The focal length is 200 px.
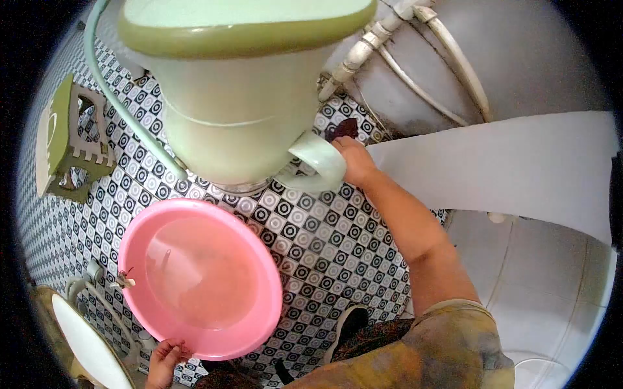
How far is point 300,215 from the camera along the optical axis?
0.448 metres

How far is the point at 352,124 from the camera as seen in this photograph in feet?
1.517

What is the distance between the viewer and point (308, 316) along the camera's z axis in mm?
461

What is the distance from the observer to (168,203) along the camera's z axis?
0.290 m

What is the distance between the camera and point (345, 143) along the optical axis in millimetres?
401

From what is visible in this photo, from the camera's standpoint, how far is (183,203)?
11.24 inches

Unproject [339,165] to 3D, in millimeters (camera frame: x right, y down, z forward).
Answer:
(14, -30, 158)

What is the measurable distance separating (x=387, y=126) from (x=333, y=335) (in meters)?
0.633

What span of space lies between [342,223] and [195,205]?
0.334 metres

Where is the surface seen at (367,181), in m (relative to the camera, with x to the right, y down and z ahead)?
(0.081, -0.037, 0.353)

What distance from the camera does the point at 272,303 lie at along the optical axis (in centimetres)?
34.0

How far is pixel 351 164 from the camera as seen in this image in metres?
0.371

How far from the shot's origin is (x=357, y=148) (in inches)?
15.16

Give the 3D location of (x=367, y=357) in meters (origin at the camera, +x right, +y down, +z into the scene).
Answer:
(0.053, 0.181, 0.176)
